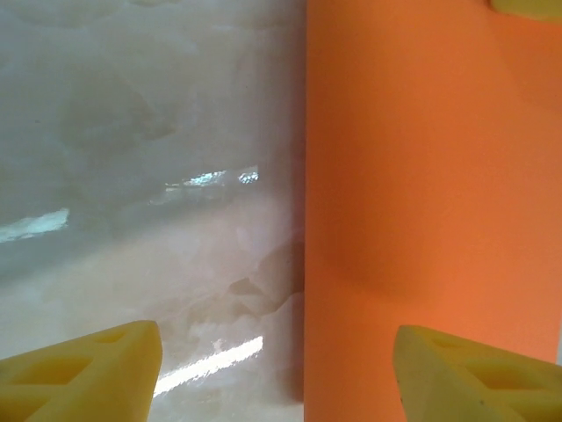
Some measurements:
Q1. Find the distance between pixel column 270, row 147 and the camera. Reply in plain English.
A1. The depth of pixel column 270, row 147 is 143 millimetres.

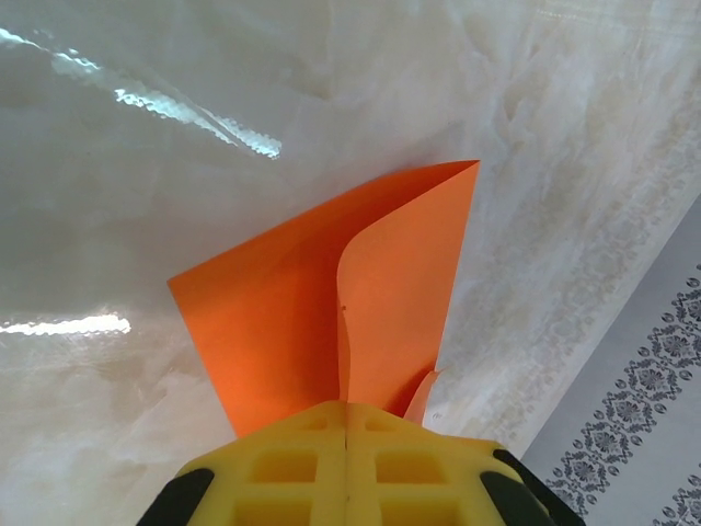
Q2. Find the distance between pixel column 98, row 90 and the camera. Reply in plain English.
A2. The depth of pixel column 98, row 90 is 67 millimetres.

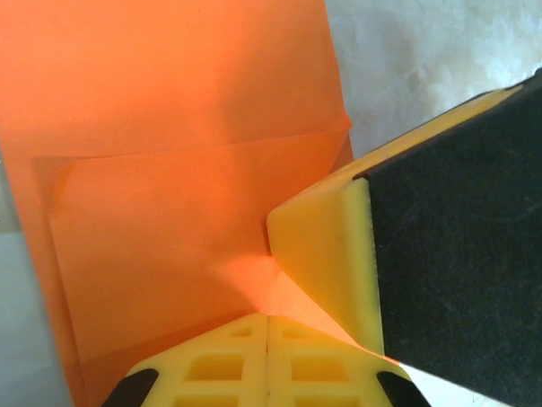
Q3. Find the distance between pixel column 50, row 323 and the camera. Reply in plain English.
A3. The depth of pixel column 50, row 323 is 68 millimetres.

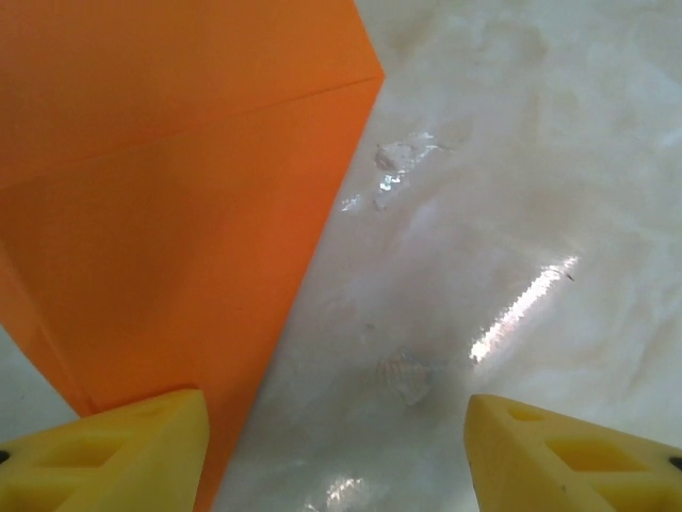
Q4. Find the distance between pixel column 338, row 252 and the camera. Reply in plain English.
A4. The depth of pixel column 338, row 252 is 108 millimetres.

